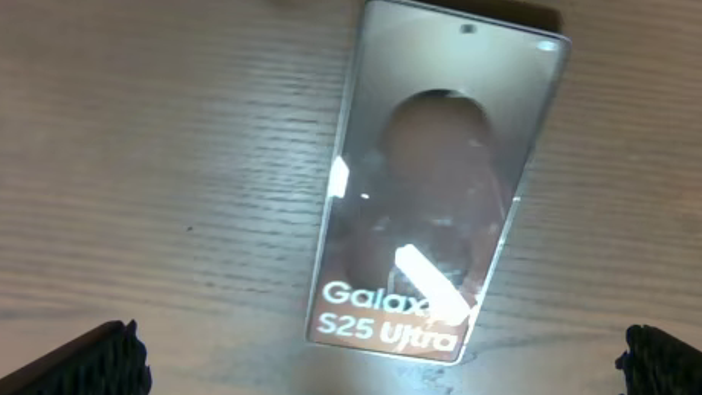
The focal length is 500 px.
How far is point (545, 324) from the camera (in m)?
0.251
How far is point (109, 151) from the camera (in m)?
0.200
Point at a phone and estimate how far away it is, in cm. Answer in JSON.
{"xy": [455, 72], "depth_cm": 18.8}
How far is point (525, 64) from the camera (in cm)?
18.7
